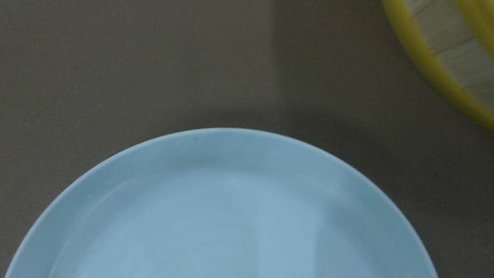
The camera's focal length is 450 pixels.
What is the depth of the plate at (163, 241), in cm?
17.8
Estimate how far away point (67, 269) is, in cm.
19.3
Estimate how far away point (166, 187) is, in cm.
19.5
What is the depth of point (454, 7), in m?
0.152
